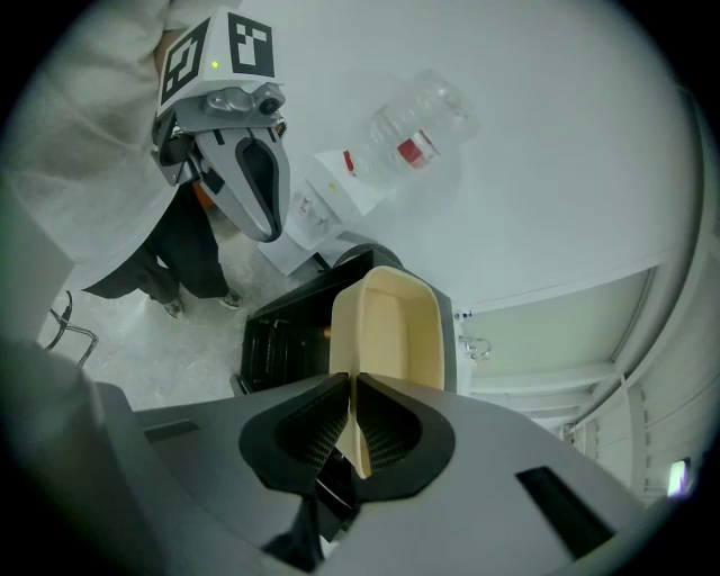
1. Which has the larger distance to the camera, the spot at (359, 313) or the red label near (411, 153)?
red label near (411, 153)
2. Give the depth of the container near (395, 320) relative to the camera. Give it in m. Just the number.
0.177
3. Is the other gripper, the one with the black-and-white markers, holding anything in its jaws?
No, its jaws have nothing between them.
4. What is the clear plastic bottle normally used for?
Holding liquids
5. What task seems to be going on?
Moving a tan container with a gripper
